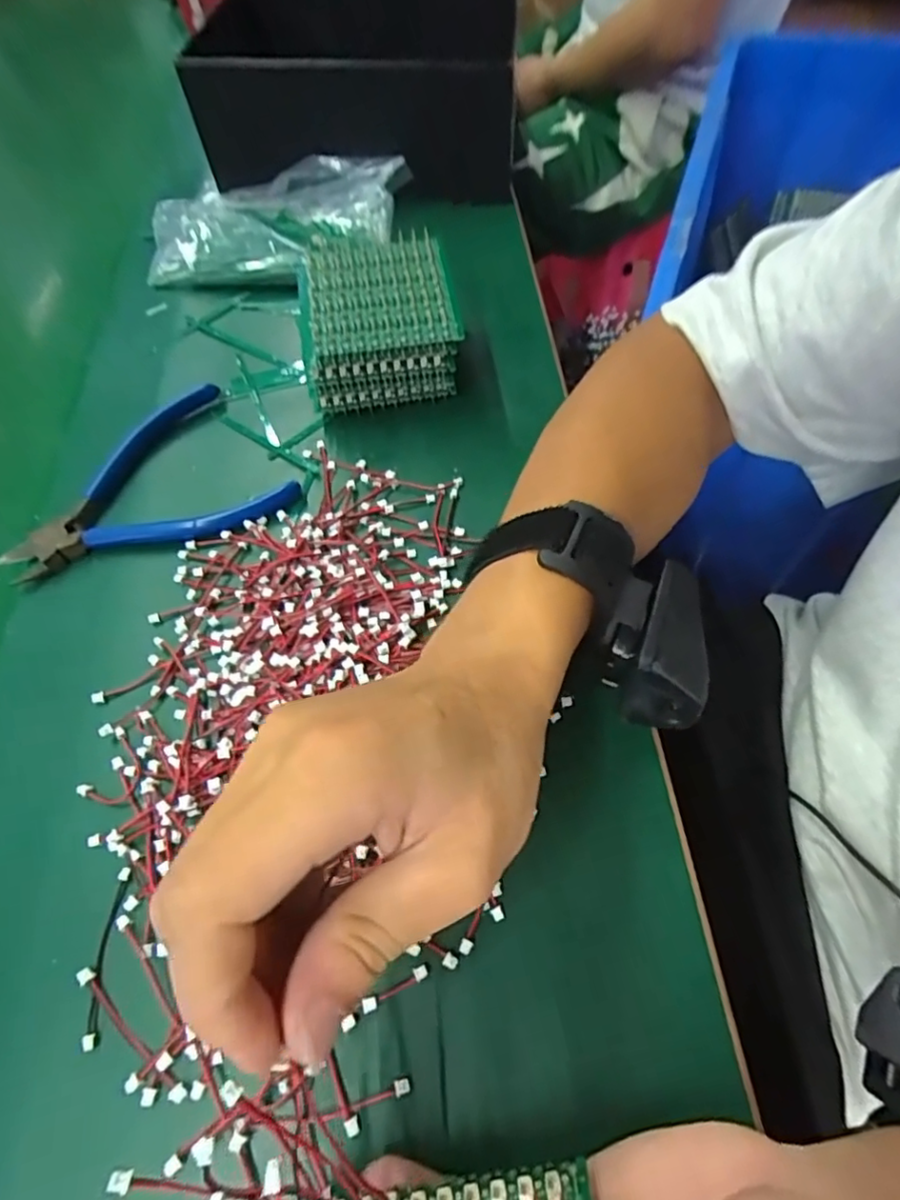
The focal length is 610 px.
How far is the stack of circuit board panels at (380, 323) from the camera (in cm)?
35.8
